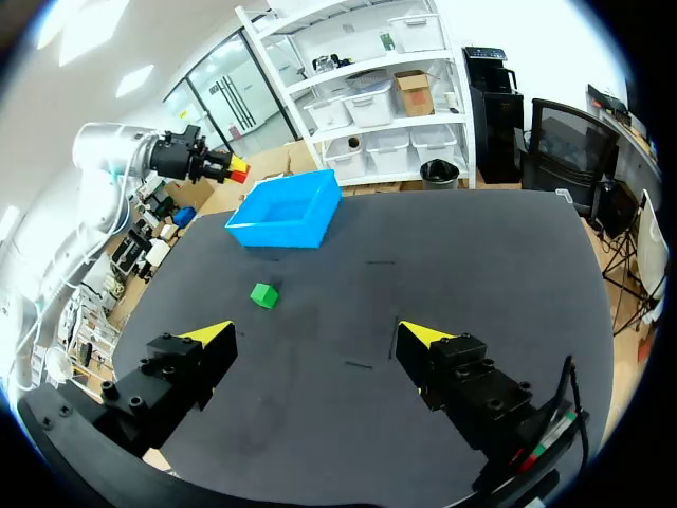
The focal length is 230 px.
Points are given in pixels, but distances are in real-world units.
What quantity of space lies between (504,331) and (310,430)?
0.264 meters

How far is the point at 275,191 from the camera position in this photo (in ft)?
1.828

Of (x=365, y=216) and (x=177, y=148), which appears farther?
(x=365, y=216)

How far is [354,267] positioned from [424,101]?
1208mm

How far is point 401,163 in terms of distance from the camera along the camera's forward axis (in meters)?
1.407

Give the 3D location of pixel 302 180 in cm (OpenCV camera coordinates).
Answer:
(-5.5, -15.5, 50.3)

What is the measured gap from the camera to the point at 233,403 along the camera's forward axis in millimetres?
258

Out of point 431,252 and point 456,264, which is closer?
point 456,264

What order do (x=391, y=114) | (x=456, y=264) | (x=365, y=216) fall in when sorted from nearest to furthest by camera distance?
1. (x=456, y=264)
2. (x=365, y=216)
3. (x=391, y=114)

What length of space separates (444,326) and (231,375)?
32.4 centimetres

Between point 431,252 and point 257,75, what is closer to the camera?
point 431,252

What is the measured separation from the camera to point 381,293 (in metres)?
0.306

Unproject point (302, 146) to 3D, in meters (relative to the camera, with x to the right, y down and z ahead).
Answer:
(-0.345, -1.466, 3.031)

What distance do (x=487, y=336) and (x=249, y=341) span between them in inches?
13.70

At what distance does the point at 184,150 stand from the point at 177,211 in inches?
149.66

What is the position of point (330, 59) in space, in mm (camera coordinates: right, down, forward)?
(31, -1208, 1069)

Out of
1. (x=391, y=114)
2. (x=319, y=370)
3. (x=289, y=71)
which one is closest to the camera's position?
(x=319, y=370)

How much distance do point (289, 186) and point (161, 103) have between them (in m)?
5.140

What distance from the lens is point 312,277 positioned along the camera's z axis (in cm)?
37.5

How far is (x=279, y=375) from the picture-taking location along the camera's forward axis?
0.897 feet

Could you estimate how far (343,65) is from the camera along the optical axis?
115.8 cm

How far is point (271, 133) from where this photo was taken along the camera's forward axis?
3.465m

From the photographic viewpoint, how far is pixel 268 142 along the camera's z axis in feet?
11.823
